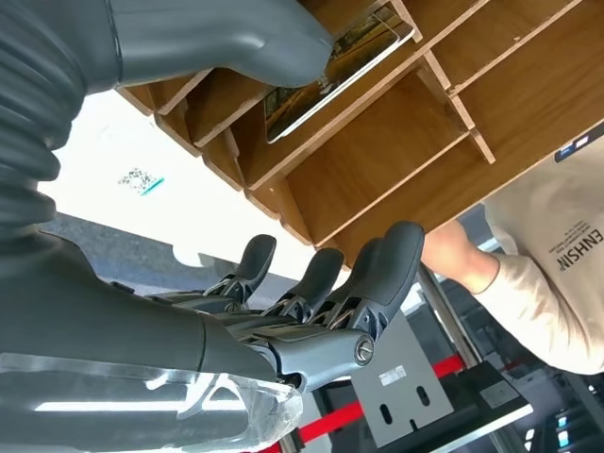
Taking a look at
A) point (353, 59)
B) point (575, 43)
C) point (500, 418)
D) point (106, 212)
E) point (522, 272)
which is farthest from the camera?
point (500, 418)

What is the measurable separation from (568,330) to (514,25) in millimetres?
583

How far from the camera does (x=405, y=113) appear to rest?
0.679 feet

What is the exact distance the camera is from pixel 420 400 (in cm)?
92.8

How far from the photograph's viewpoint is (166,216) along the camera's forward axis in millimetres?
333

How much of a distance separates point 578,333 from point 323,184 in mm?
573

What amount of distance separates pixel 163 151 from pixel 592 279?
0.633m

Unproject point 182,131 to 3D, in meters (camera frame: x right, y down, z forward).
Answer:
(-0.051, -0.041, 0.178)

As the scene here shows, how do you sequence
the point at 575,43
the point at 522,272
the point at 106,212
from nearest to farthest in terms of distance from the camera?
the point at 575,43 → the point at 106,212 → the point at 522,272

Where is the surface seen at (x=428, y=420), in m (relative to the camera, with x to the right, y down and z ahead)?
(0.290, 0.442, 0.899)

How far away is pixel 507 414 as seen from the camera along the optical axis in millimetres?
815

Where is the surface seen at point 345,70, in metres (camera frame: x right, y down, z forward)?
(0.015, -0.051, 0.133)

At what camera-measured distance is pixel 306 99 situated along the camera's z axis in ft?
0.459

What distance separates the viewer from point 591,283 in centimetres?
58.5

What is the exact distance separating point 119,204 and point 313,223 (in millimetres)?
157

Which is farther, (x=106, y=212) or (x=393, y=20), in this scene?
(x=106, y=212)

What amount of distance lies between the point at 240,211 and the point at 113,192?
0.107m

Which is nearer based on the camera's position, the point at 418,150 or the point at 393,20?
the point at 393,20

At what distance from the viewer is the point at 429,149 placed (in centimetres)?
19.4

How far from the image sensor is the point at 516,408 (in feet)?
2.686

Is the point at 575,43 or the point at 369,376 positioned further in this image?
the point at 369,376

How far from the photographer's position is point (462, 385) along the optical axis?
100.5 centimetres

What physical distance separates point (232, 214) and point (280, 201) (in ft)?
0.498
